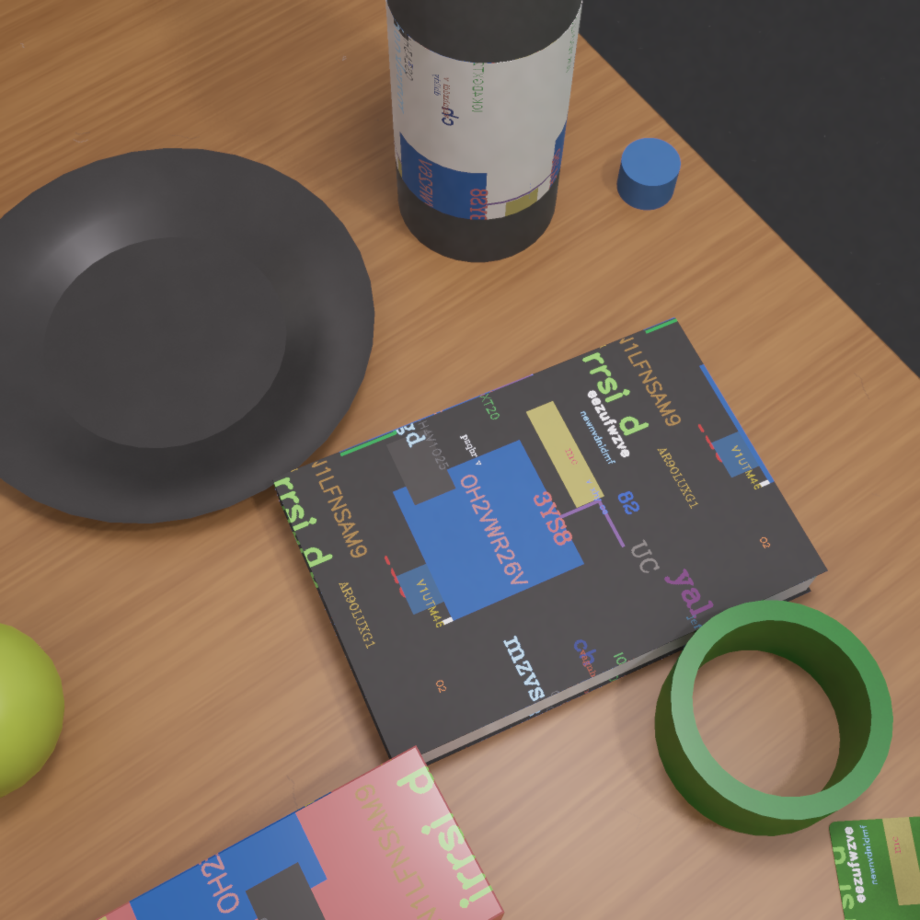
Operator: What's the range from the camera to the cylinder at (648, 173)?
Robot: In camera coordinates, the cylinder at (648, 173) has a depth of 0.685 m.
Operator: What distance separates the book at (541, 540) from the camera?
Robot: The camera sees the book at (541, 540) at a depth of 0.589 m.
Operator: what depth is the plate at (173, 334) at
Robot: The plate at (173, 334) sits 0.663 m from the camera.
Operator: What's the range from the camera to the surface at (861, 653)?
Robot: The surface at (861, 653) is at a depth of 0.550 m.
Operator: distance camera the surface at (871, 763)
Robot: From the lens, the surface at (871, 763) is about 0.530 m away.
Operator: What's the spatial distance between the cylinder at (648, 173) and the plate at (173, 334)?
Robot: As the crow flies, the cylinder at (648, 173) to the plate at (173, 334) is 0.268 m.
